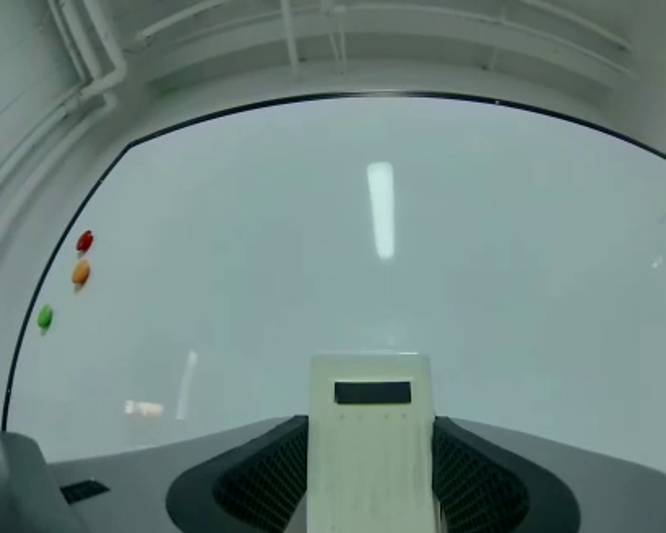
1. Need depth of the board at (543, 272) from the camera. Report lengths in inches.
5 in.
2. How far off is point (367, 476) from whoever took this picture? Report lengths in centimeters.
6 cm.
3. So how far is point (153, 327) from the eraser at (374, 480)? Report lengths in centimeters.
18 cm.
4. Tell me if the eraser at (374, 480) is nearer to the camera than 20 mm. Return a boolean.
False
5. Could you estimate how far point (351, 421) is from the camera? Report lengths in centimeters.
7 cm.
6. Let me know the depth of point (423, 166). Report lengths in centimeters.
20 cm.
